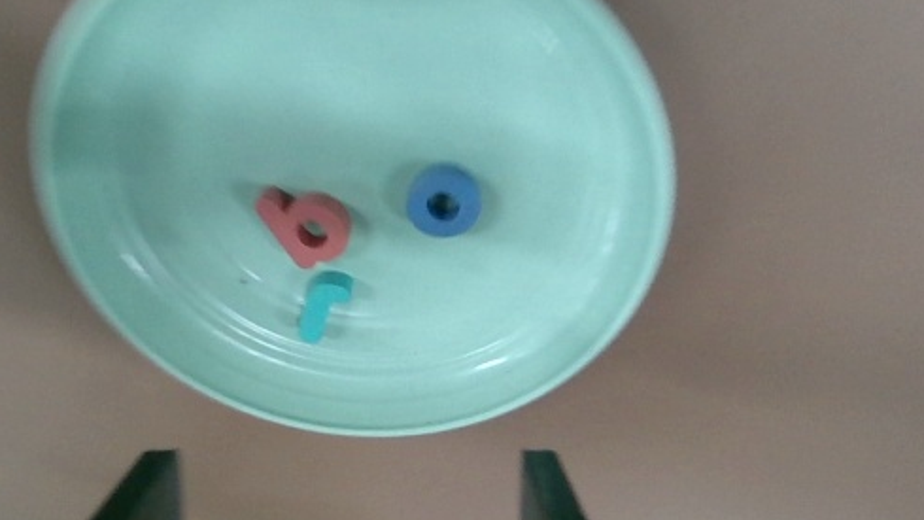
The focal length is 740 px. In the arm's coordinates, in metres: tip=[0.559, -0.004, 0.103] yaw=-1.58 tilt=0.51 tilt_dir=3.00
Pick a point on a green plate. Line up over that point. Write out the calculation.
Green plate: pixel (354, 25)
Spot straight below the gripper: (388, 203)
Offset right in the image ≈ -0.009 m
Offset up in the image ≈ 0.064 m
Image right, in the arm's axes = (cos(yaw), sin(yaw)) = (cos(-1.58), sin(-1.58)) = (-0.009, -1.000)
Image up, in the arm's axes = (-sin(yaw), cos(yaw)) = (1.000, -0.009)
Move = offset right * image right + offset up * image up = -0.009 * (-0.009, -1.000) + 0.064 * (1.000, -0.009) = (0.064, 0.008) m
Target = tip + move = (0.559, -0.004) + (0.064, 0.008) = (0.623, 0.004) m
Length of the move = sqrt(0.064^2 + 0.008^2) = 0.064 m
Lined up already (within 0.02 m)? 0.064 >= 0.02, so no
